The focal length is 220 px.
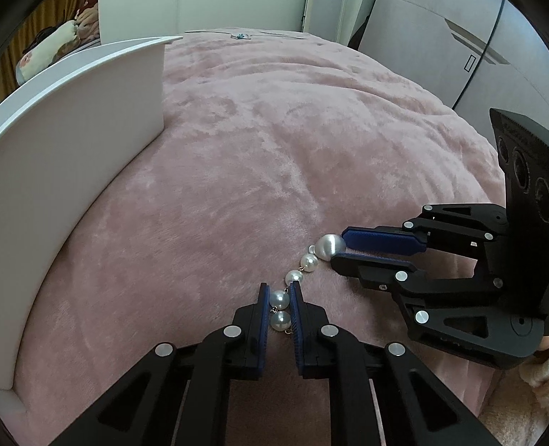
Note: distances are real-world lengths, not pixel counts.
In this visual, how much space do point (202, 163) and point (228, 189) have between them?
1.28 inches

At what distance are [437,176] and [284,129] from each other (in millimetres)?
183

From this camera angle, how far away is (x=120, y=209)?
0.12m

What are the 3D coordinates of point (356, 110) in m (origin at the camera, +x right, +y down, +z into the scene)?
(0.105, -0.148, 0.245)

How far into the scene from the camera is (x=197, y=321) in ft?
0.33

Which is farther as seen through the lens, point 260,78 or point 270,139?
point 260,78

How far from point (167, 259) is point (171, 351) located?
63 millimetres

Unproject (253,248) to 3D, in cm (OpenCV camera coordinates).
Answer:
(-1.3, 1.5, 13.0)

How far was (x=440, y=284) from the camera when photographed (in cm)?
8.6

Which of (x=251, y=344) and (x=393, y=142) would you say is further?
(x=393, y=142)

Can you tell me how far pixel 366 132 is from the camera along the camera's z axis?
0.718 ft

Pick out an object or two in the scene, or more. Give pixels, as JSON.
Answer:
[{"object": "pearl strand", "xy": [297, 274]}]

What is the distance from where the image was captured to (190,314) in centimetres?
10.3

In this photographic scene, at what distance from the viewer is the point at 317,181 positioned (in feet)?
0.56

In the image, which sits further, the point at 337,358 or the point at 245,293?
the point at 245,293

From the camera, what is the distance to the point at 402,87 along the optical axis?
0.34 m

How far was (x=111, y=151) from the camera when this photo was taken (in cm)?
12.4

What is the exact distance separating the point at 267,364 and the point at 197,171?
0.14m
